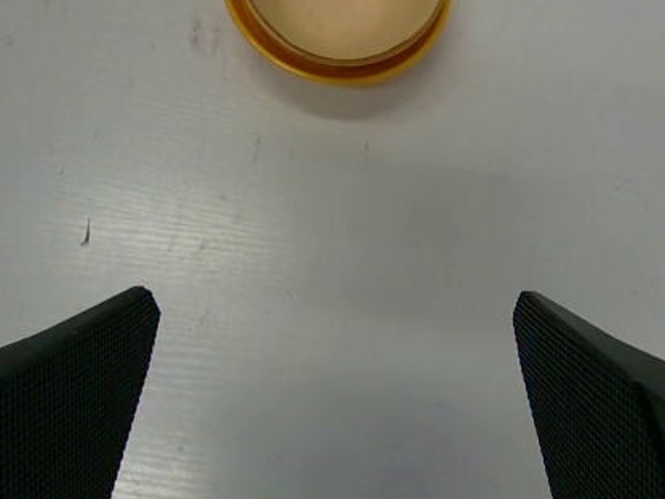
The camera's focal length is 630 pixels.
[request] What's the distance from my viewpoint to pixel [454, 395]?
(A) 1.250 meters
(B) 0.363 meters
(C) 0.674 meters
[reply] (B) 0.363 meters
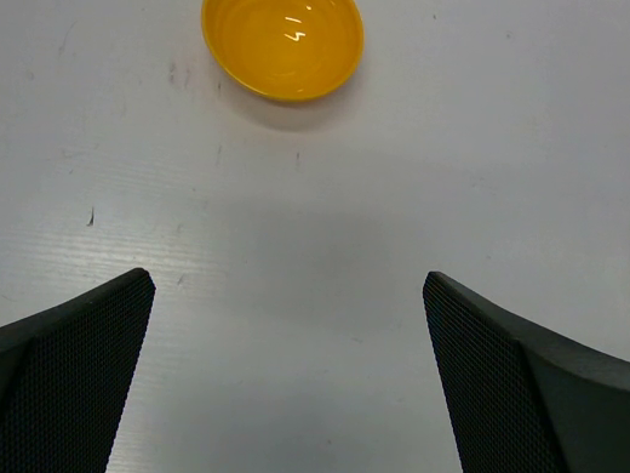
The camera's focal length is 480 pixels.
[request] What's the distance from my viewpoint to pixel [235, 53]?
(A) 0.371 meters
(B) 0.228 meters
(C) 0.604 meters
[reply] (A) 0.371 meters
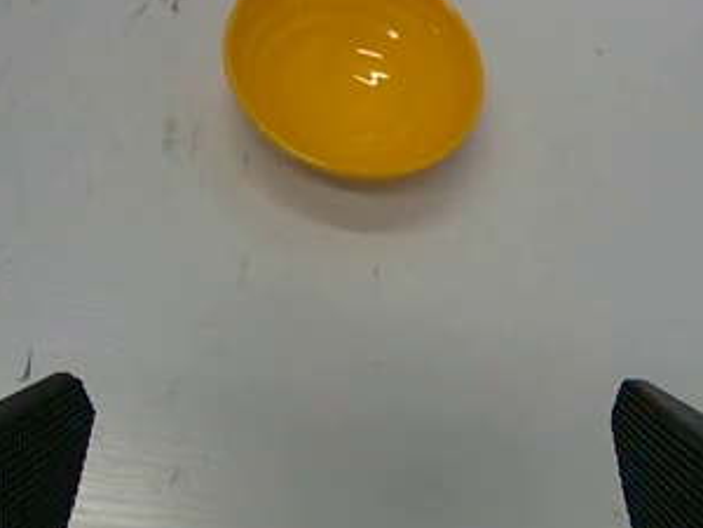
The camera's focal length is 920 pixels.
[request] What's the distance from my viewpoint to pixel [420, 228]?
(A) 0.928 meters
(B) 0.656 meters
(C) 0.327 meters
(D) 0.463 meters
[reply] (D) 0.463 meters
